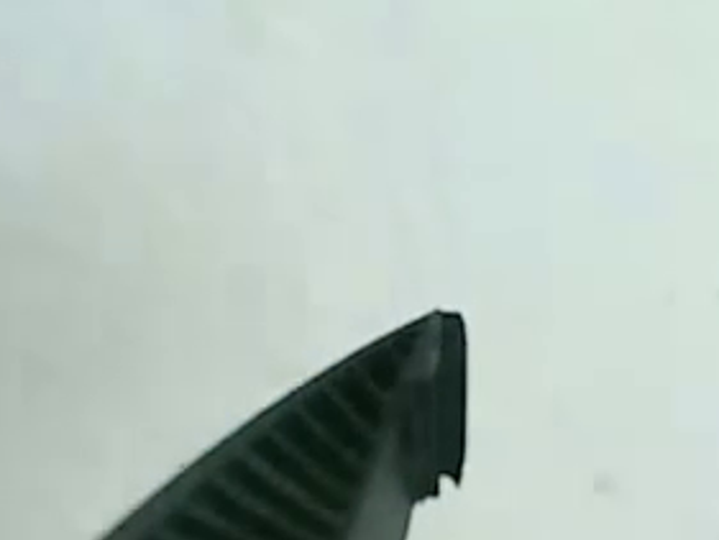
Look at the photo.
- What's the distance to pixel (x=418, y=139) from the camera position?
- approximately 30.5 cm
- Guess how far pixel (x=285, y=3) is from the lens.
- approximately 30.8 cm
- Range to pixel (x=49, y=26)?
- approximately 30.9 cm
- the depth at pixel (x=717, y=47)?
- approximately 30.3 cm
- how far is pixel (x=717, y=47) from pixel (x=285, y=3) in real life
- approximately 11.8 cm
